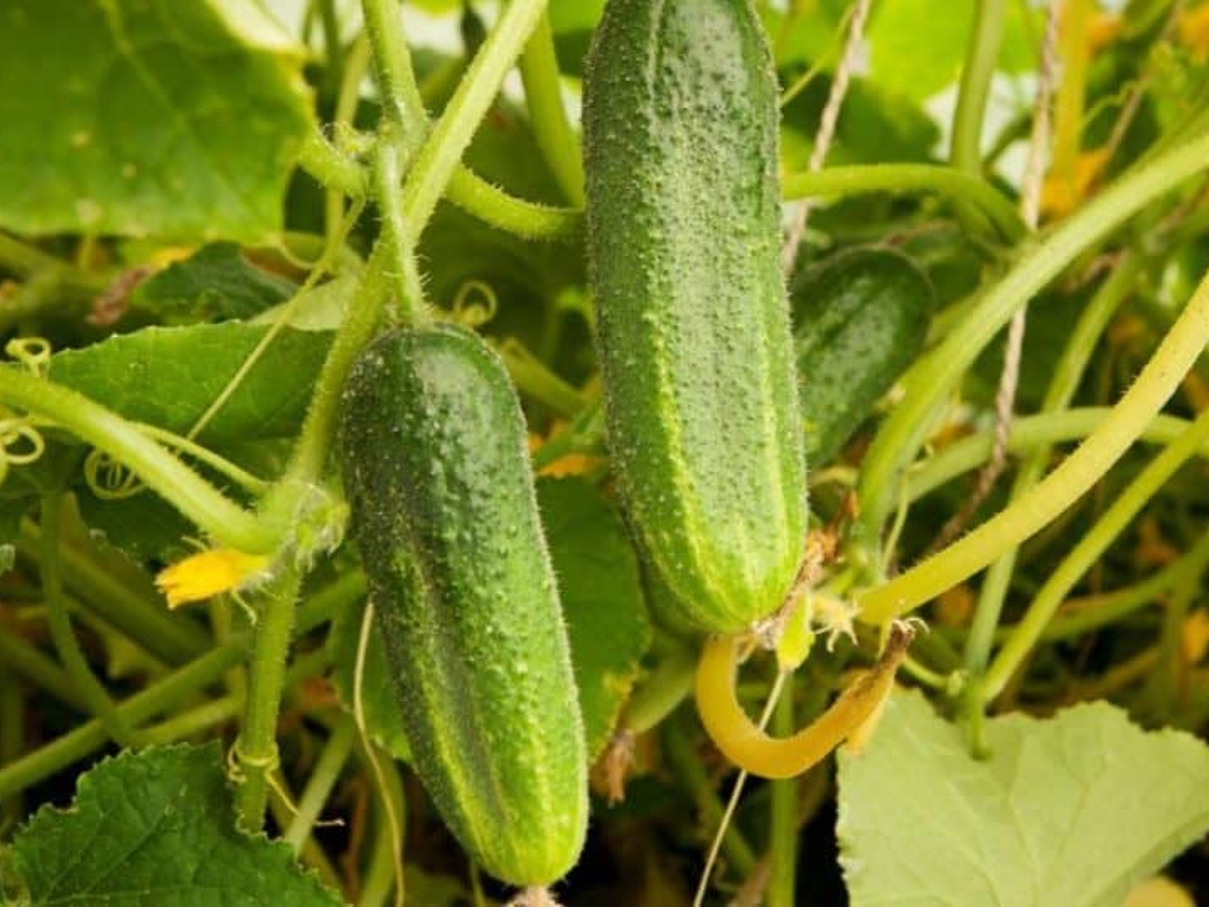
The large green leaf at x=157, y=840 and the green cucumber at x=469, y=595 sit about 10.7 centimeters from each other.
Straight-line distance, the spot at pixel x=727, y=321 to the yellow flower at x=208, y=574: 11.6 centimeters.
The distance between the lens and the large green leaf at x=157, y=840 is 58.3 centimeters.
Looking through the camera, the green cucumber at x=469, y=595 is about 52.6 centimeters away.
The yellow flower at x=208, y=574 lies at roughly 52.9 centimeters from the camera.
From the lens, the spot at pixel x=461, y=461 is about 52.7 centimeters away.
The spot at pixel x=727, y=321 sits 55.8 centimeters from the camera.
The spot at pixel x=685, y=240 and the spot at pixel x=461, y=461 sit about 6.7 centimeters from each other.
